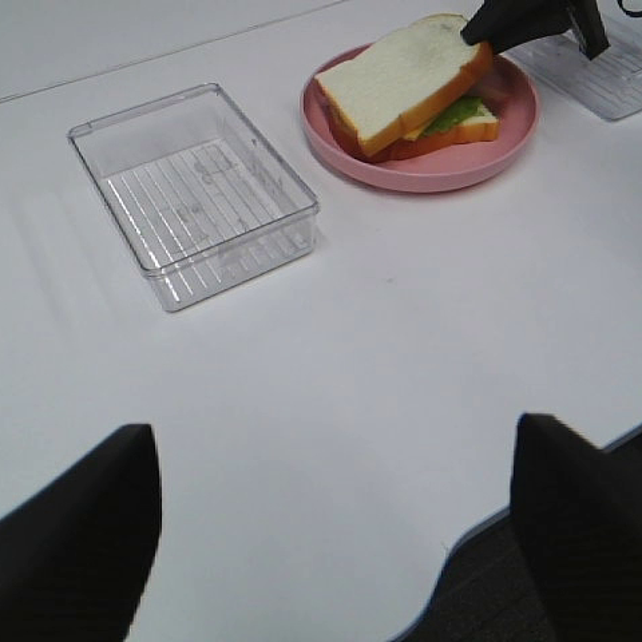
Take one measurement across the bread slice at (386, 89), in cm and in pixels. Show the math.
Real span ≈ 12.9 cm
Edge pixels: (339, 118), (463, 42)
Apparent span = √((463 - 339)² + (118 - 42)²) = 145 px
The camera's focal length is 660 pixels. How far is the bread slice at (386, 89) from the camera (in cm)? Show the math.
Depth = focal length · real span / apparent span = 660 · 12.9 / 145 = 58.7 cm
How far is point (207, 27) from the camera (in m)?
0.741
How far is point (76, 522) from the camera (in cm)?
8.6
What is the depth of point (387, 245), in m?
0.509
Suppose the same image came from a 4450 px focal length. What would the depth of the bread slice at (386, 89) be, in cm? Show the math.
Depth = focal length · real span / apparent span = 4450 · 12.9 / 145 = 395.9 cm
